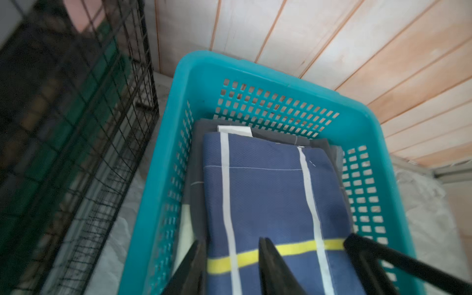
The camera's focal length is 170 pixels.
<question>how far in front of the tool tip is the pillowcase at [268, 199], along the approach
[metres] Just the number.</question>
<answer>0.061</answer>
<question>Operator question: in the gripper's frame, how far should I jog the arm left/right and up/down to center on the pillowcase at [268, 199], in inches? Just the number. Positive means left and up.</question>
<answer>[-1.4, -1.0]</answer>
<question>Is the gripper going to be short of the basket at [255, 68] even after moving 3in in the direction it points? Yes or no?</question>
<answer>yes</answer>
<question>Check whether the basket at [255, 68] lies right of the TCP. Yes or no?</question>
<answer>yes</answer>
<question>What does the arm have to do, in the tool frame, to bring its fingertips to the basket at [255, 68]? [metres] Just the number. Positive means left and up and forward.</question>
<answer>[-0.023, 0.081, 0.122]</answer>
